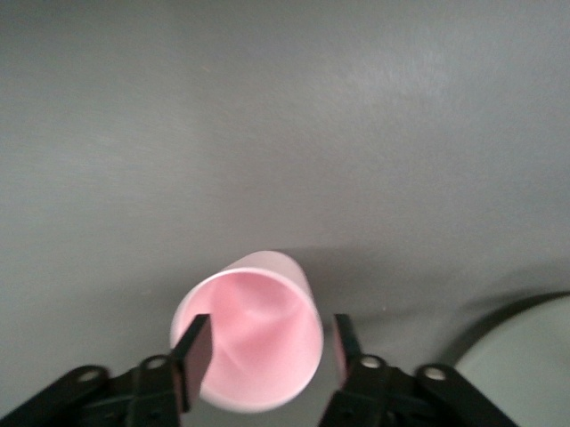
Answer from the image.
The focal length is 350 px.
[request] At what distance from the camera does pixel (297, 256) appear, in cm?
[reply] Close to 24.9 centimetres.
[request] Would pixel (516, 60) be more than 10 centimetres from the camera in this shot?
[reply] Yes.
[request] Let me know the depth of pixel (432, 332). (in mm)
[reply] About 248 millimetres.
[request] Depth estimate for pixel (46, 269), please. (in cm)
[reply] The depth is 26.2 centimetres.
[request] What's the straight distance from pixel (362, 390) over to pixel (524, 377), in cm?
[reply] ~14.3 centimetres
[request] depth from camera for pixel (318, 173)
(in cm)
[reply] Close to 24.3 centimetres.
